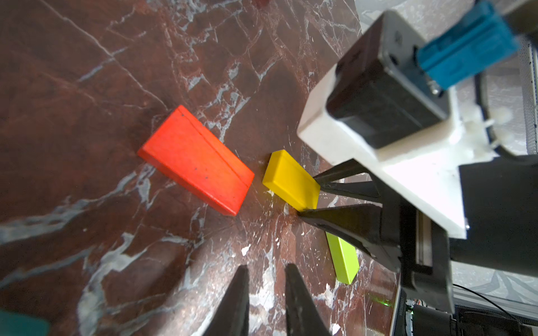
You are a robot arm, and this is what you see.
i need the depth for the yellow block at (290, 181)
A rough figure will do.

154 millimeters

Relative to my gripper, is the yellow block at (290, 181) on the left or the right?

right

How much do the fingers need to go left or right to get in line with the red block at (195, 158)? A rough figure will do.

left by 39 millimeters

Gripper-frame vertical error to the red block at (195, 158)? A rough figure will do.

up by 47 millimeters

